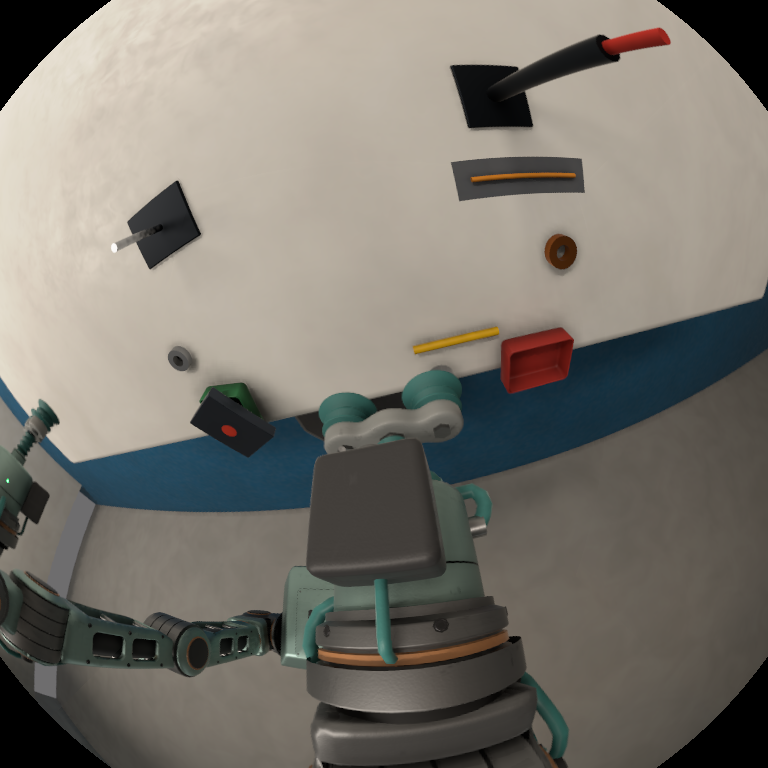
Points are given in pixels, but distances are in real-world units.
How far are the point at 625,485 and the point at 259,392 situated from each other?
2.502 m

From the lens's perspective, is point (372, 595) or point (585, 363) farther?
point (585, 363)

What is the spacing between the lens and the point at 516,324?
36.3cm

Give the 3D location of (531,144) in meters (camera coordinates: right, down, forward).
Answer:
(0.164, -0.267, 0.205)

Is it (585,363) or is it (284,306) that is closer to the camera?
(284,306)

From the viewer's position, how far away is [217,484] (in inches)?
79.45

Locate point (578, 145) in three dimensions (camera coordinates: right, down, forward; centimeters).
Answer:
(23.3, -28.5, 19.5)

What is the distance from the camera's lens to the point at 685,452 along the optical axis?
1.440m

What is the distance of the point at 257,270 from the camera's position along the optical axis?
295 mm

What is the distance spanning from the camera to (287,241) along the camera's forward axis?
0.277 meters

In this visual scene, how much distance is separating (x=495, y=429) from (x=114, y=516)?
206.22 inches

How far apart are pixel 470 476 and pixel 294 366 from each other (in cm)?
198.6

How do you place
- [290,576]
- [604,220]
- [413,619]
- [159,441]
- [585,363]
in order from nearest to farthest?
[413,619], [604,220], [159,441], [290,576], [585,363]

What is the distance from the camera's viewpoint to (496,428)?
1.684m

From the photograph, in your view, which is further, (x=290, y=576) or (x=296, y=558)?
(x=296, y=558)

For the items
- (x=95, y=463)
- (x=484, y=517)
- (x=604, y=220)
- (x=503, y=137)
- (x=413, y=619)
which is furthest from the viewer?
(x=95, y=463)

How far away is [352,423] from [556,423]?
2007 mm

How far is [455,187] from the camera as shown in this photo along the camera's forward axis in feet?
0.810

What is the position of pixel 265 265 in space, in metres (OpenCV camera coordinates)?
(-0.139, -0.139, 0.293)

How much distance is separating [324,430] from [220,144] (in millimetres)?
319

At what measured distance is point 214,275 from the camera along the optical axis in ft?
0.955

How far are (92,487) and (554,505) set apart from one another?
18.534 ft

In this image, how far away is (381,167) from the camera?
232 mm
